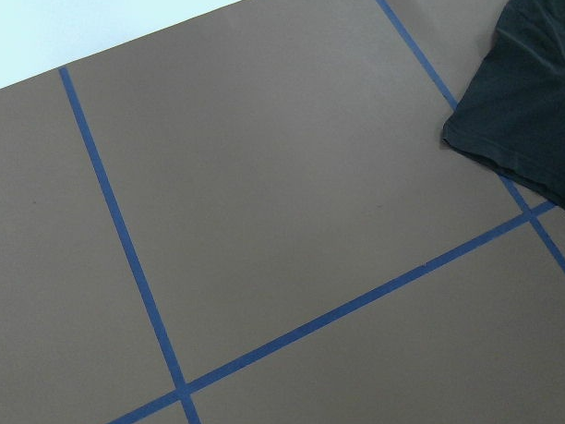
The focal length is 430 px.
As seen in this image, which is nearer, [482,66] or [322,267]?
[322,267]

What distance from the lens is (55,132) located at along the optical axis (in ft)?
1.614

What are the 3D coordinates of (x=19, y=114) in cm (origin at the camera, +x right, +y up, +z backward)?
(-30.4, 11.3, -49.9)

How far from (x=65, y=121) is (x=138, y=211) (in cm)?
14.5

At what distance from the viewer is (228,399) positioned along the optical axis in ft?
1.321

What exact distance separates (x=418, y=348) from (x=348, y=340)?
0.069m

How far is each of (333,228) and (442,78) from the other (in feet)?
0.773

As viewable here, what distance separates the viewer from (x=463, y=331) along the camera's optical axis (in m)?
0.424

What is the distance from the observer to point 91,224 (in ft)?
1.500

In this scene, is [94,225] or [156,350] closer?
[156,350]

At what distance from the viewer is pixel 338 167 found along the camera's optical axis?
480 millimetres

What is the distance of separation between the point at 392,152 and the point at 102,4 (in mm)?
416

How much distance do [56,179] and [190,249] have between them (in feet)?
0.560

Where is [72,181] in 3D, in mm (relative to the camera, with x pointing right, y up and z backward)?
(-230, 33, -473)

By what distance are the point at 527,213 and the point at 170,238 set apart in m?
0.386

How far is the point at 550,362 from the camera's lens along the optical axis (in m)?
0.414

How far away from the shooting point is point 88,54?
533mm

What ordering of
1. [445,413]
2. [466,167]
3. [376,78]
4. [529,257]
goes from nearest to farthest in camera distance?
[445,413] → [529,257] → [466,167] → [376,78]

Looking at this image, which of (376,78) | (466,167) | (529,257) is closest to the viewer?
(529,257)

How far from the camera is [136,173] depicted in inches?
18.76

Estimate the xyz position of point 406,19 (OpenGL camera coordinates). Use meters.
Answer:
(0.159, 0.245, -0.547)

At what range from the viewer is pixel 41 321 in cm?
42.5

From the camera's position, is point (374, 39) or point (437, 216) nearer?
point (437, 216)
